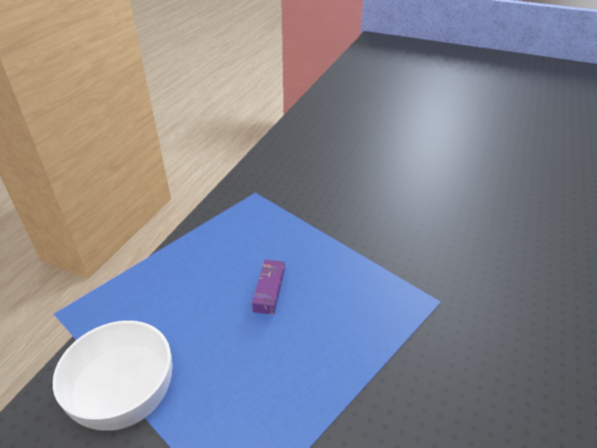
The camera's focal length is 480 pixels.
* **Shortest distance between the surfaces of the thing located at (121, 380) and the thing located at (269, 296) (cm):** 12 cm
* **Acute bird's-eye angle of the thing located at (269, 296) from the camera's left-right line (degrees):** 82 deg
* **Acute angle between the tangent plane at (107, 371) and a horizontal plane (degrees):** 0 deg
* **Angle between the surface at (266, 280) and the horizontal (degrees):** 0 deg
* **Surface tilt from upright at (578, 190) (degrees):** 90 deg
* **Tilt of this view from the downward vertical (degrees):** 50 deg
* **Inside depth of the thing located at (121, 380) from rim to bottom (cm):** 4 cm
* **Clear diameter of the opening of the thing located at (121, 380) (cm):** 12 cm
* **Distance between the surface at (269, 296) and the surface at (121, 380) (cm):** 20 cm
